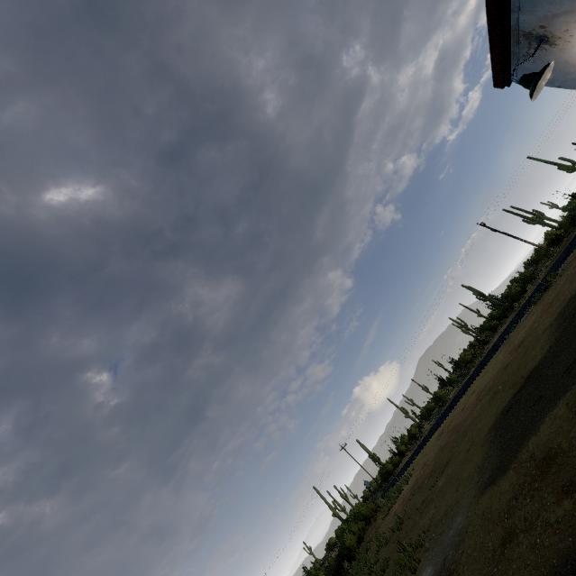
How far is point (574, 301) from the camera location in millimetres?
12671

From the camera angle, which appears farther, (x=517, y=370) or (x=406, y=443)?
(x=406, y=443)

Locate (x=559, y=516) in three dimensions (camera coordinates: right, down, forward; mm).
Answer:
(4651, 3893, 4916)

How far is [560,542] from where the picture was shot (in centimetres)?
456

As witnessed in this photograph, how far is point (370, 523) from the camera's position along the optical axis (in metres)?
25.7

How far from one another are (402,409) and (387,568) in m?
73.1

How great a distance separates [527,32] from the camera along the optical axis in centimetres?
397

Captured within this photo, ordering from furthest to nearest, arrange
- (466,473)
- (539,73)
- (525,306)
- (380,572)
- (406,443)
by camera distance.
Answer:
(406,443) → (525,306) → (380,572) → (466,473) → (539,73)

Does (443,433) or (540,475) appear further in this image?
(443,433)

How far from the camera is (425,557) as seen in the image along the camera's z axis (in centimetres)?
986

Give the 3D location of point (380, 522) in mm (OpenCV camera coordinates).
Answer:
(7529, 18841, 23207)

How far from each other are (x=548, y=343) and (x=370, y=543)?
1975 cm

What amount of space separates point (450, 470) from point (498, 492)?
26.0 feet

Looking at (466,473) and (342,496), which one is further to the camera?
(342,496)

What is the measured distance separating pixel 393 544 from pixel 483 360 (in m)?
21.1

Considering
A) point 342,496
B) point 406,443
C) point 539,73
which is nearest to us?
point 539,73

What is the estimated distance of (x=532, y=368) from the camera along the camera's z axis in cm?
1223

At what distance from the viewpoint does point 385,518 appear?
22534 mm

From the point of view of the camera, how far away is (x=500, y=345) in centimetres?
2393

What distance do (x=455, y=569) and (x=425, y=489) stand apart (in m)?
11.2

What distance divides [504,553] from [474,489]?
421cm

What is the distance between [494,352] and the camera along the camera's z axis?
24.8m

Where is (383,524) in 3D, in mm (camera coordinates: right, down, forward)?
(7289, 17863, 21833)
